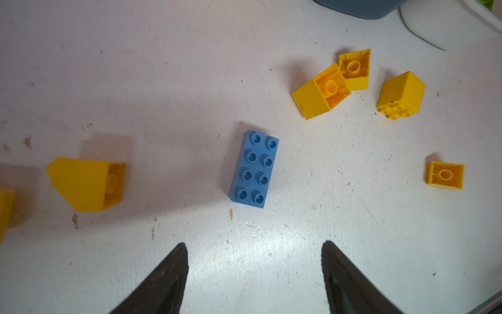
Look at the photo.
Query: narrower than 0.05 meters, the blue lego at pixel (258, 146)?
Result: Yes.
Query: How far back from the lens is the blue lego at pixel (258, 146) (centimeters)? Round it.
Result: Estimated at 16 centimeters.
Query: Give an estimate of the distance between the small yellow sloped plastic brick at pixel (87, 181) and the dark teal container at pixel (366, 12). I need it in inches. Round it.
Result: Roughly 13 inches in a straight line.
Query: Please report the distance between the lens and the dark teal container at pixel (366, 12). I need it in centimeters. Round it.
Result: Estimated at 22 centimeters.
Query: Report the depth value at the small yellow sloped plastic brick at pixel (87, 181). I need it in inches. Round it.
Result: About 5 inches from the camera.
